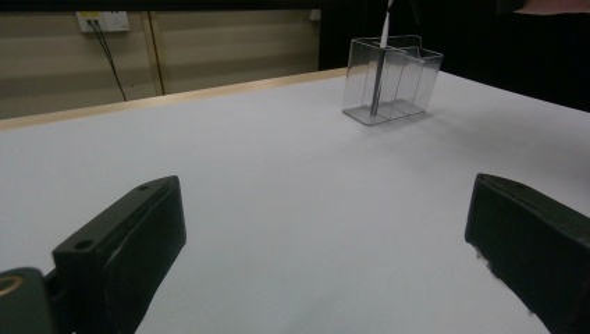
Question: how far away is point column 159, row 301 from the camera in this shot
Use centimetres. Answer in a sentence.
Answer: Along the camera's viewing axis, point column 159, row 301 is 18.1 cm out.

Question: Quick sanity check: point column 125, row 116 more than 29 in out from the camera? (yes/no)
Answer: No.

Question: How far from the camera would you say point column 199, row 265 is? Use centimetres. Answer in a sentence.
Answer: Point column 199, row 265 has a depth from the camera of 20.5 cm.

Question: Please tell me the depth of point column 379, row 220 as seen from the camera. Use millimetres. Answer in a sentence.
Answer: Looking through the camera, point column 379, row 220 is about 252 mm away.

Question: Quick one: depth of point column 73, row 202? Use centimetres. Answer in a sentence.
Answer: From where the picture was taken, point column 73, row 202 is about 24.9 cm away.

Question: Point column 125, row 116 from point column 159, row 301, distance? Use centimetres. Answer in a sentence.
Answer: The actual distance between point column 125, row 116 and point column 159, row 301 is close to 28.7 cm.

